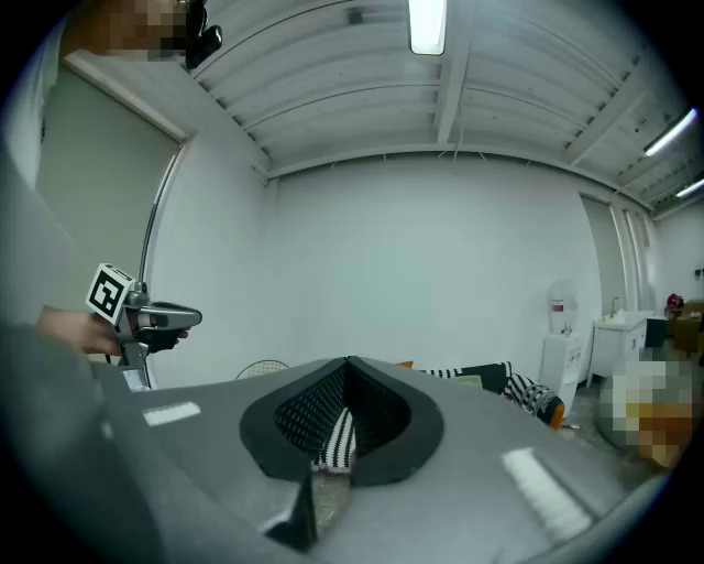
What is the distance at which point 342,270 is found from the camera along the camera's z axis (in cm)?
179.5

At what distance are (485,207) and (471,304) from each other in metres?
1.101

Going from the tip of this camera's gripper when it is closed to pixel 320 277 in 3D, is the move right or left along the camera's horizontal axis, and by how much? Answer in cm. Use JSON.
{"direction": "left", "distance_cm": 33.9}

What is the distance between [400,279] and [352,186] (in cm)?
125.8

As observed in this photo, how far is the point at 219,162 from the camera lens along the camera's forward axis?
1268 mm

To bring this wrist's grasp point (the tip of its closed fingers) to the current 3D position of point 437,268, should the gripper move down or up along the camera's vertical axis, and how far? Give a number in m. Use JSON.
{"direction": "up", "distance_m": 0.166}

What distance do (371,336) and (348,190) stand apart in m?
1.717

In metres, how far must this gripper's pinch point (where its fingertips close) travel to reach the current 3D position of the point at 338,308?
1.678

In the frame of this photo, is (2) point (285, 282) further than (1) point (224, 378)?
Yes

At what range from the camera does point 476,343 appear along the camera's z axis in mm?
1385

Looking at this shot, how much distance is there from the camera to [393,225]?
1725 mm

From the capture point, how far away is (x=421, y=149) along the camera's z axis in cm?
153.6

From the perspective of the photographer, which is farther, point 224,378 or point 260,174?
point 260,174

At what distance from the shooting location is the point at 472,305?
1443 mm

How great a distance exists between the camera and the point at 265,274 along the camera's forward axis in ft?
6.631

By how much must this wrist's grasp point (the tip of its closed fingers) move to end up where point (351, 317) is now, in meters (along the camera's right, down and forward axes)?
(0.006, 0.351, 1.611)

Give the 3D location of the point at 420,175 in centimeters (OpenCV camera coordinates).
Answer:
(82.0, -122.9, 170.4)

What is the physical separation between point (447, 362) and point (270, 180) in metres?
3.163

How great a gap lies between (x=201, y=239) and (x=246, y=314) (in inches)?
36.16

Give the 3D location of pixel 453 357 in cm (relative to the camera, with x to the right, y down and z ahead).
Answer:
(102.7, 78.5, 143.1)

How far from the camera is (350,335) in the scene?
1.697m

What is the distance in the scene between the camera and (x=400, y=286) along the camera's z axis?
164.0cm

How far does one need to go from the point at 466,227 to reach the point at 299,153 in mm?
2226

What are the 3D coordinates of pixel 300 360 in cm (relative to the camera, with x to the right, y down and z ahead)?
(-59.3, 95.2, 178.9)
